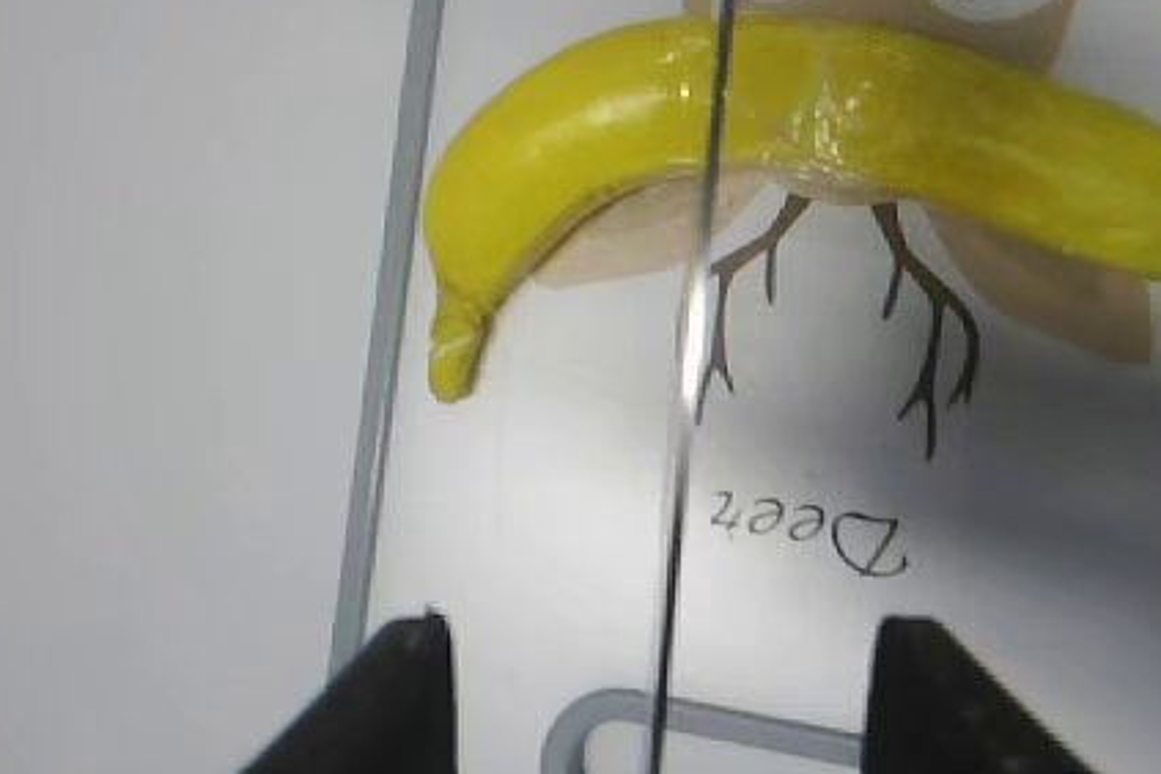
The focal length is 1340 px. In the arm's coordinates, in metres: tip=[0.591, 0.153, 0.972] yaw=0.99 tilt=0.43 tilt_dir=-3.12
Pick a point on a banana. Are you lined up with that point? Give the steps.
Banana: pixel (882, 113)
Where the gripper would land: (854, 502)
Gap right in the picture ≈ 0.008 m
Gap up in the picture ≈ 0.082 m
Picture right, in the arm's axes = (cos(yaw), sin(yaw)) = (cos(0.99), sin(0.99)) = (0.549, 0.836)
Picture up, in the arm's axes = (-sin(yaw), cos(yaw)) = (-0.836, 0.549)
Move = gap right · picture right + gap up · picture up = 0.008 · (0.549, 0.836) + 0.082 · (-0.836, 0.549) = (-0.064, 0.052) m
Goal = tip + move = (0.591, 0.153) + (-0.064, 0.052) = (0.527, 0.205) m
Length of the move = √((-0.064)² + 0.052²) = 0.082 m
Lined up (within 0.02 m)? 0.082 ≥ 0.02, so no
